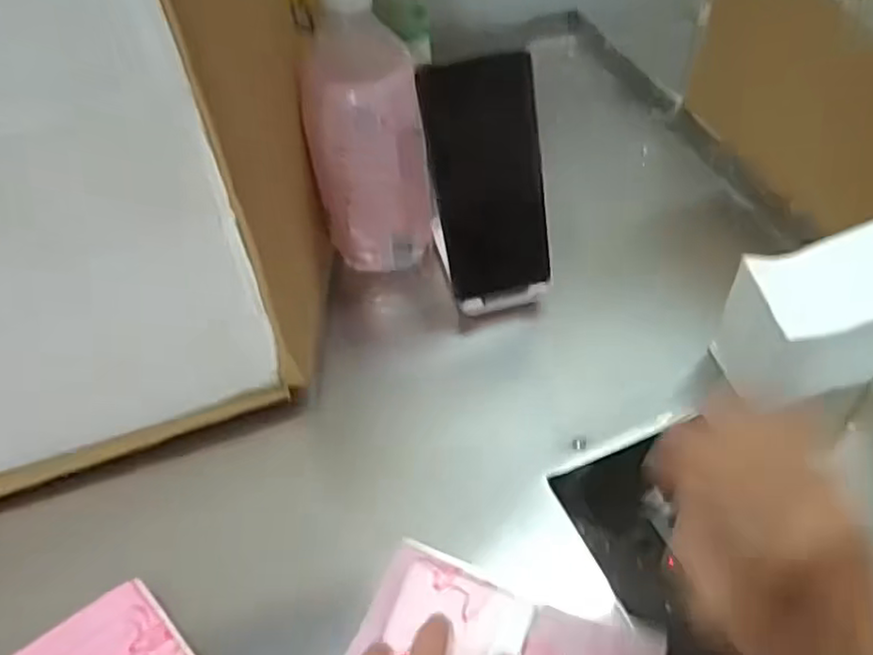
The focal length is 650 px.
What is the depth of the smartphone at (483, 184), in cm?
46.3
